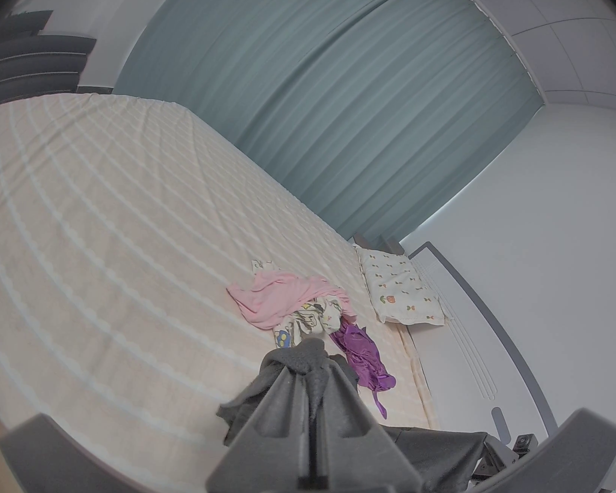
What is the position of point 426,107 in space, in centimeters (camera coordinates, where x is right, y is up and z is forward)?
(90.9, 110.1, 119.4)

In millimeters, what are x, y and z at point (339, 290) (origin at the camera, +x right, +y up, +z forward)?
(93, -129, 555)

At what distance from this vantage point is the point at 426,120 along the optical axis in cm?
124.2

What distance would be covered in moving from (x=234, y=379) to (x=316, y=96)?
5.549 feet

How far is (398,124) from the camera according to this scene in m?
1.293

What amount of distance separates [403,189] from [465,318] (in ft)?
3.725

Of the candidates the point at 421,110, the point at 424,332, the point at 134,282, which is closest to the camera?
the point at 134,282

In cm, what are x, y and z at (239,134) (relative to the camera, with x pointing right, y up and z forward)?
(-54.1, 89.6, 140.6)

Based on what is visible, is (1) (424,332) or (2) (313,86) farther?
(2) (313,86)

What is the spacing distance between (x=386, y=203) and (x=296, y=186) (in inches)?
30.88

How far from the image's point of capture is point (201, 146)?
0.823 metres

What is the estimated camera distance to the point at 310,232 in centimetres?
103.1

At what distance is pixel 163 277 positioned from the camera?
0.320 metres

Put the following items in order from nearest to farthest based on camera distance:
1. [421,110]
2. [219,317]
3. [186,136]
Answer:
[219,317], [186,136], [421,110]

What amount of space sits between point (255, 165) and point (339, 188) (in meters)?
0.708

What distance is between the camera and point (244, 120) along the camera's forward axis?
135.8 centimetres

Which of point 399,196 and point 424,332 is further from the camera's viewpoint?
point 399,196

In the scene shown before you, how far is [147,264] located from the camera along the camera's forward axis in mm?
310

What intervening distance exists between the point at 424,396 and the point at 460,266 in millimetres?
794

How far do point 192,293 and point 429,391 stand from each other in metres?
1.005

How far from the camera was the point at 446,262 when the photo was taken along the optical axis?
1095 mm

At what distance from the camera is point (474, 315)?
733 mm

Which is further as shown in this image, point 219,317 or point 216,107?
point 216,107
